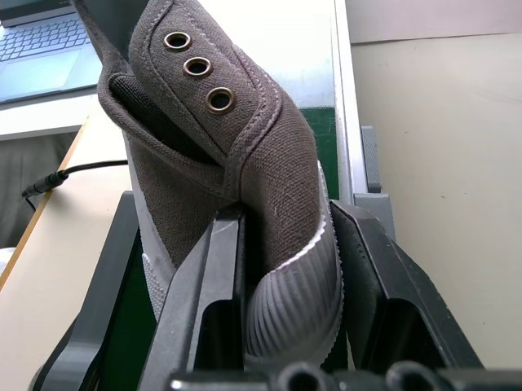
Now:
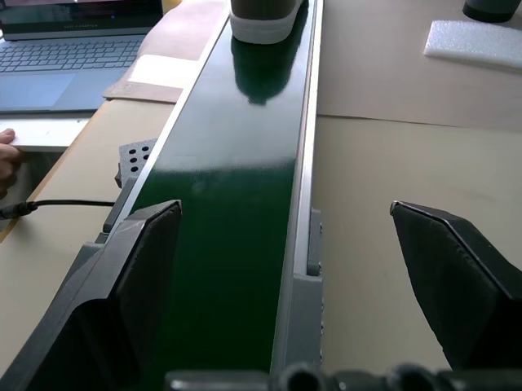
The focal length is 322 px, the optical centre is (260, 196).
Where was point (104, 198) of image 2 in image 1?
hidden
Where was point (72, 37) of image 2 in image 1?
[69, 13]
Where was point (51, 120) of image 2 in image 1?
[64, 98]
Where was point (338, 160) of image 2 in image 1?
[367, 87]
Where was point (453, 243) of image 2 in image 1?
on the gripper
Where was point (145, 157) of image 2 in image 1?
hidden
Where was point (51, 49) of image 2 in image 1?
[51, 29]
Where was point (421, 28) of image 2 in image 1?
out of view
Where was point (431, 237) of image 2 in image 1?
on the gripper
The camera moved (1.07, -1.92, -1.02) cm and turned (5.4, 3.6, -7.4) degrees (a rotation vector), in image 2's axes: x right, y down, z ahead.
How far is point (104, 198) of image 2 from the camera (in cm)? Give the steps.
Same point in image 1: hidden, so can't triangulate
Depth ≈ 23.6 cm
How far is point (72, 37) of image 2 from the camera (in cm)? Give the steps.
Same point in image 1: (69, 13)
Lens distortion: small
With the camera's turn undone = (69, 13) rotated by (-5.4, -3.6, 7.4) degrees = (75, 22)
Disparity in y = 22 - 37 = -15 px
Pixels from centre = 22 - 196 = -174 px
Depth = (focal length × move down - pixels from centre × move ahead) / disparity = (322 × (-1.92) - (-174) × (-1.02)) / (-15) = (-618.24 - 177.48) / (-15) = -795.72 / (-15) = 53.0 cm
